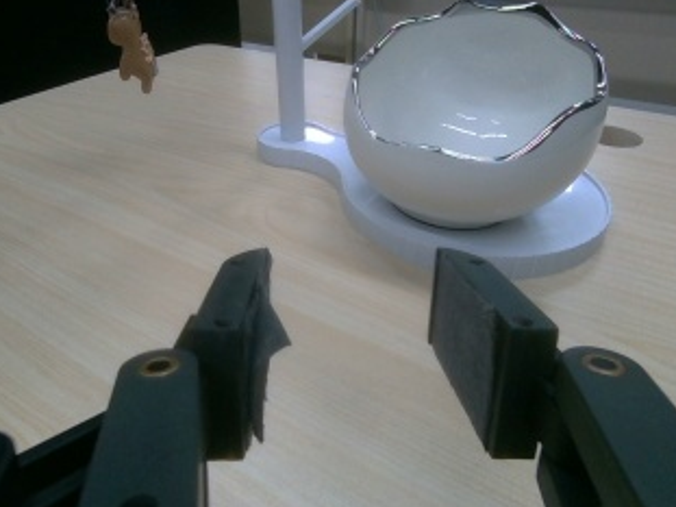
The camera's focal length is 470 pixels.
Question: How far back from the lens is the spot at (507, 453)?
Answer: 7.9 cm

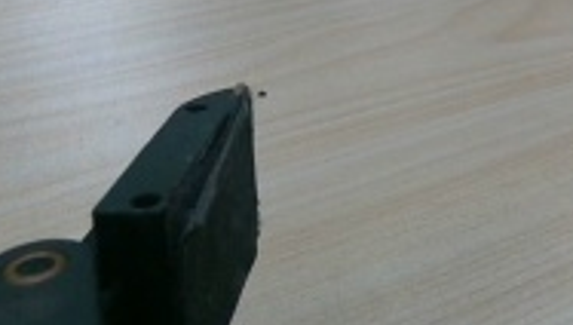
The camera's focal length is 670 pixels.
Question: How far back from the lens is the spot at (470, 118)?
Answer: 19.9 cm

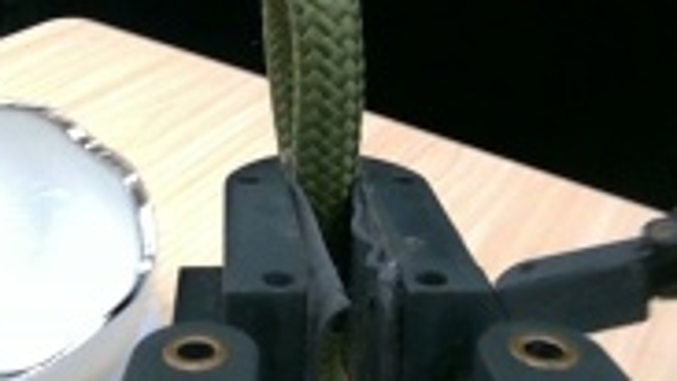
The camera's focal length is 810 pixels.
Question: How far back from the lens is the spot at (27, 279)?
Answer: 33.1 cm

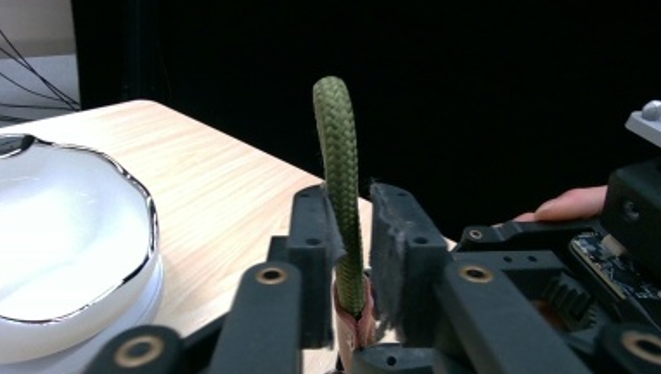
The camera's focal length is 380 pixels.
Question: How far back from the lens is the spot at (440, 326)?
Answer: 7.7 cm

